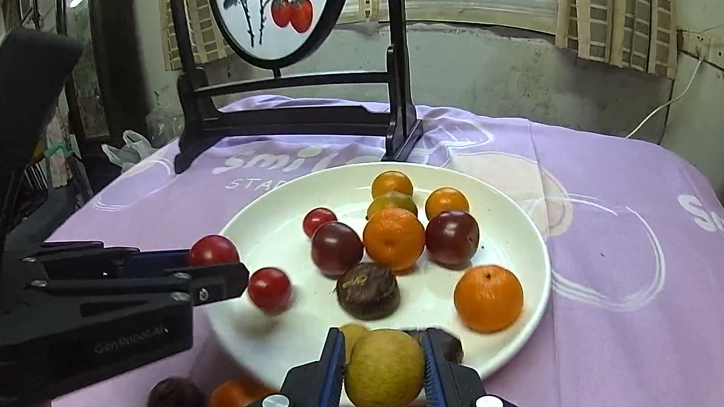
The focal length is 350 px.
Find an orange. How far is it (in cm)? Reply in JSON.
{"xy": [489, 293], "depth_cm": 20.0}
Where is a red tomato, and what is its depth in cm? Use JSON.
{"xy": [213, 249], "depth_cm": 17.0}
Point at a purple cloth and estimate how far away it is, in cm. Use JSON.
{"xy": [662, 338], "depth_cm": 18.7}
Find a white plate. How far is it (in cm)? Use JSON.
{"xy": [267, 234], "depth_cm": 30.1}
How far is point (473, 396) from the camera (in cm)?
8.1
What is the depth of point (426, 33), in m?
0.86
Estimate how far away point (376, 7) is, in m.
0.84
